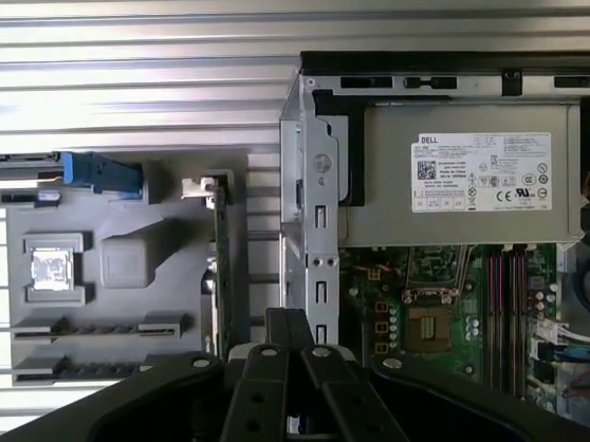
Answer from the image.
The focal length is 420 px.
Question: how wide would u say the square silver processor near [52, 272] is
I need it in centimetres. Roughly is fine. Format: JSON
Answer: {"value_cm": 4}

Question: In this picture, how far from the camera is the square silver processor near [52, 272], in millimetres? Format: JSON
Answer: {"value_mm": 361}

